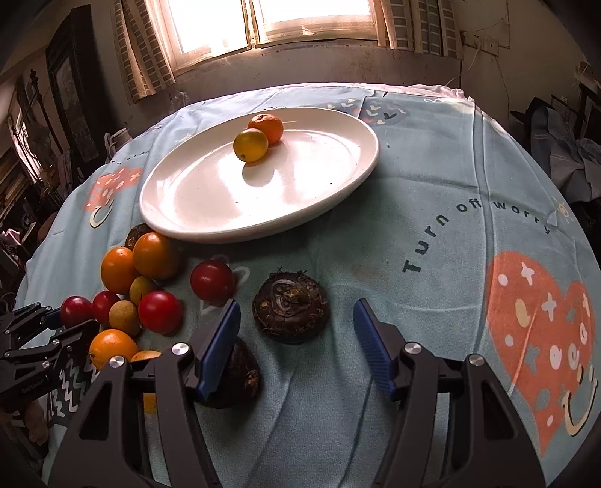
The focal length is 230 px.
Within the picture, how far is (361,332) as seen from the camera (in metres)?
0.102

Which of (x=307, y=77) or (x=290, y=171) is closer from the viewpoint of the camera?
(x=290, y=171)

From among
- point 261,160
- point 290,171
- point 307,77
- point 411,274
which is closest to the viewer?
point 411,274

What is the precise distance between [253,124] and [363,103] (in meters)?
0.165

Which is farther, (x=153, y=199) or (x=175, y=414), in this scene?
(x=153, y=199)

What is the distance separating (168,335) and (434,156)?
284 mm

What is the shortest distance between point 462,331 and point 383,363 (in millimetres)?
65

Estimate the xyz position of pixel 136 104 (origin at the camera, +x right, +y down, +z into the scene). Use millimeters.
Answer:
(-1010, -879, 983)

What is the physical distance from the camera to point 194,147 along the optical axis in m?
0.276

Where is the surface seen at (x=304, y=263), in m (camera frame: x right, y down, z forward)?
(0.005, 0.012, 0.153)

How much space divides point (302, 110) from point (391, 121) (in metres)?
0.122

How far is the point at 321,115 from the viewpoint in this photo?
0.880 ft

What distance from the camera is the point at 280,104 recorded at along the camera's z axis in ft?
1.357

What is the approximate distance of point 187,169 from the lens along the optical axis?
26.1 centimetres

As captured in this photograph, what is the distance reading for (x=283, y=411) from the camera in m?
0.094

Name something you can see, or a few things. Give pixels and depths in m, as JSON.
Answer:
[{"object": "dark brown fruit", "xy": [289, 313], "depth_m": 0.115}]

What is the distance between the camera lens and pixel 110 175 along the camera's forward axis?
34.0 cm

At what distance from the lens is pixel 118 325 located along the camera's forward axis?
0.396ft
